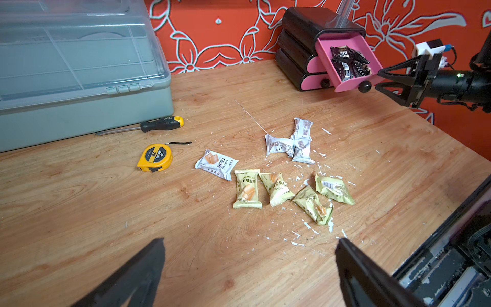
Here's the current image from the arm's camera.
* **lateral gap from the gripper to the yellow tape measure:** left 7.4 inches
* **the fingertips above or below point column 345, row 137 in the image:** below
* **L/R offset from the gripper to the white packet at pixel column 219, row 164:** left 2.4 inches
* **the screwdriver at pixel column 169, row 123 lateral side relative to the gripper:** left
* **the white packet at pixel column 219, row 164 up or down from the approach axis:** down
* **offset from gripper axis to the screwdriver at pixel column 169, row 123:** left 7.5 inches / down 2.0 inches
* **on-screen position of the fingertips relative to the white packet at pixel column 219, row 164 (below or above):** below
